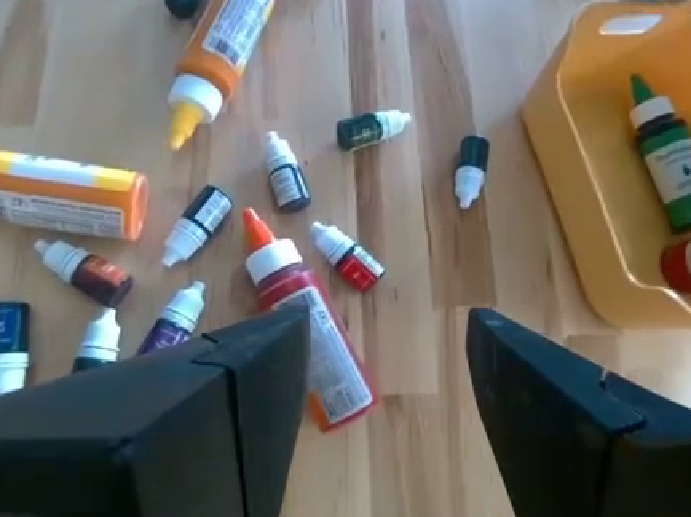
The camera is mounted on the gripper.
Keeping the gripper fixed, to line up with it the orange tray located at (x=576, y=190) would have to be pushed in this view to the left.
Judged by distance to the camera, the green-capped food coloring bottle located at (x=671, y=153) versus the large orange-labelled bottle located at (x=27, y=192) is farther.
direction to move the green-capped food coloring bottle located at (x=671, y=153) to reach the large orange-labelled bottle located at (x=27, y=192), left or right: left
